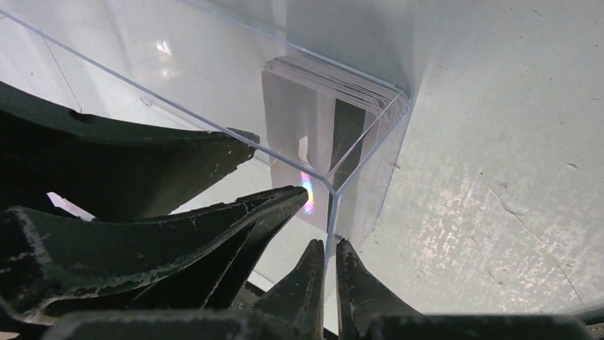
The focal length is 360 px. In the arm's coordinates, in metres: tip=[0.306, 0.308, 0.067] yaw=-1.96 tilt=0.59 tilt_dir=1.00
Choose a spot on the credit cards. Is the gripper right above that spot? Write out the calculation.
Credit cards: at (297, 110)
Spot straight below the gripper: (381, 186)
Error right in the picture ~ -0.037 m
Error up in the picture ~ 0.037 m
Picture right, in the arm's axes = (cos(yaw), sin(yaw)) = (cos(-1.96), sin(-1.96)) = (-0.379, -0.925)
Picture up, in the arm's axes = (-sin(yaw), cos(yaw)) = (0.925, -0.379)
Move = error right * picture right + error up * picture up = -0.037 * (-0.379, -0.925) + 0.037 * (0.925, -0.379) = (0.048, 0.020) m
Goal = tip + move = (0.306, 0.308) + (0.048, 0.020) = (0.354, 0.328) m
Distance to move = sqrt(0.048**2 + 0.020**2) = 0.052 m
Lined up (within 0.02 m)? 0.052 >= 0.02, so no
